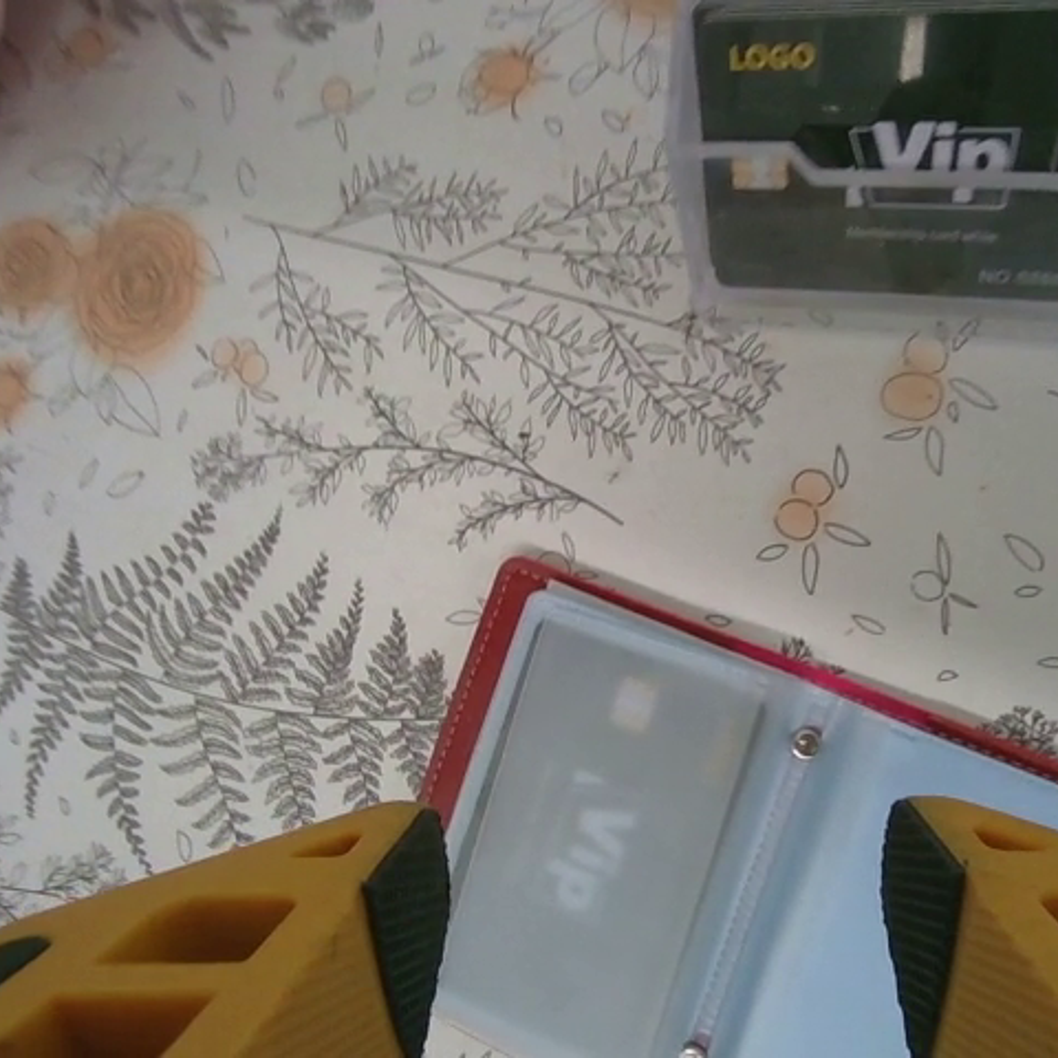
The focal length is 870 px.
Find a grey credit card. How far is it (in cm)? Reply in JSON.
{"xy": [618, 772], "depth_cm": 18.7}
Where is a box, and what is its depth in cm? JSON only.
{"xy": [1034, 166], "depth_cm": 15.8}
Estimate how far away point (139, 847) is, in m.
0.229
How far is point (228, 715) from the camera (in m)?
0.226
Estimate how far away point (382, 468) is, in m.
0.221
